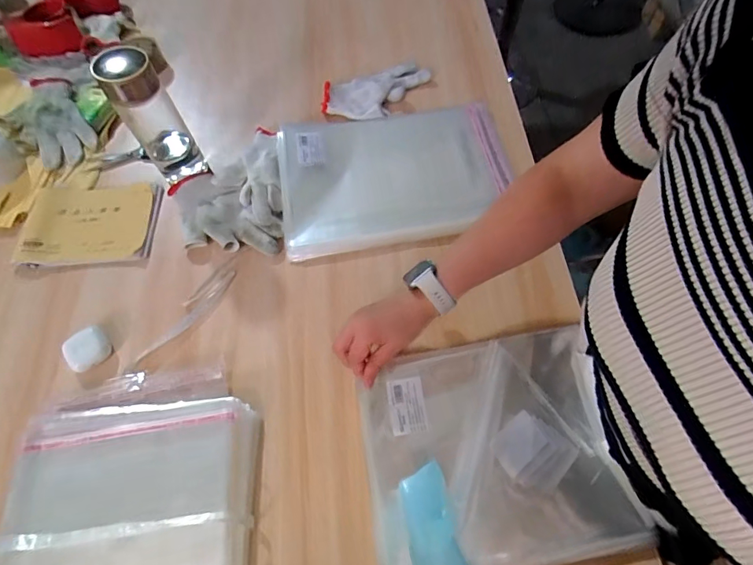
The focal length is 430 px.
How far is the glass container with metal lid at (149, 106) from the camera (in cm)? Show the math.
Endpoints: (102, 50), (175, 185)
True size ≈ 20.8 cm
Apparent size = √((175 − 102)² + (185 − 50)²) = 153 px
Depth = focal length × true size / apparent size = 430 × 20.8 / 153 = 58.5 cm
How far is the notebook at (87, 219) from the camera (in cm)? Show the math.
Endpoints: (20, 230), (156, 224)
True size ≈ 19.6 cm
Apparent size = √((156 − 20)² + (230 − 224)²) = 136 px
Depth = focal length × true size / apparent size = 430 × 19.6 / 136 = 62.0 cm
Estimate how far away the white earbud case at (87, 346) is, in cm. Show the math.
Endpoints: (64, 360), (109, 336)
True size ≈ 6.2 cm
Apparent size = √((109 − 64)² + (360 − 336)²) = 51 px
Depth = focal length × true size / apparent size = 430 × 6.2 / 51 = 52.3 cm
